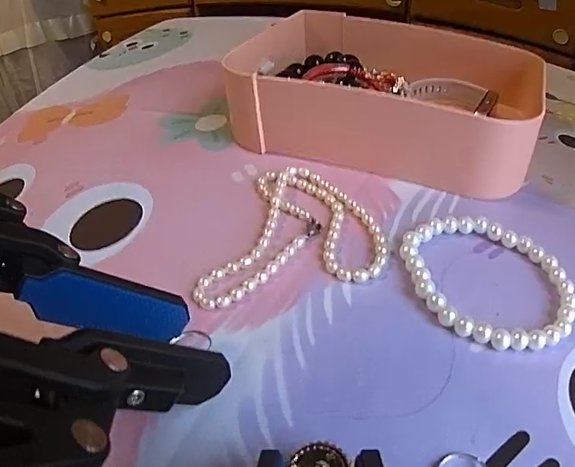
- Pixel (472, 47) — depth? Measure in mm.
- 282 mm
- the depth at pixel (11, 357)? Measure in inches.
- 2.8 in
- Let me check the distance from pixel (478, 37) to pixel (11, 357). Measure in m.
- 0.931 m
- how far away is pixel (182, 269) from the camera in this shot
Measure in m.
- 0.199 m
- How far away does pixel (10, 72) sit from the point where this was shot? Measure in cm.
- 121.3 cm
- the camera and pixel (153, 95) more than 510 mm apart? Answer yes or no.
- no
